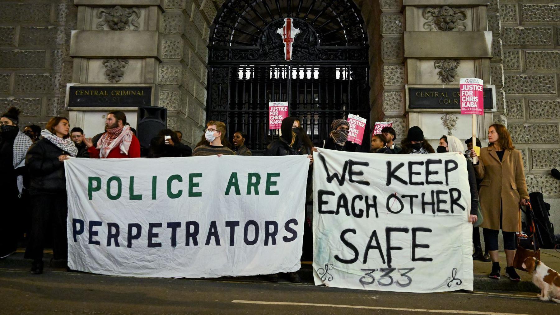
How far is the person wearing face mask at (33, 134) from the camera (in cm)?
793.0
